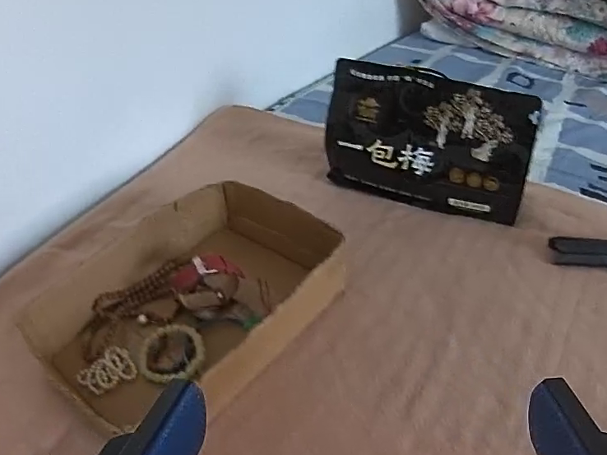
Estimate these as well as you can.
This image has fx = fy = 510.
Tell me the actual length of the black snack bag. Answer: 230 millimetres
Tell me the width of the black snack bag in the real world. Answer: 148 millimetres
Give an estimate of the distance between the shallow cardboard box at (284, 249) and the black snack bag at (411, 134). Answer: 189 millimetres
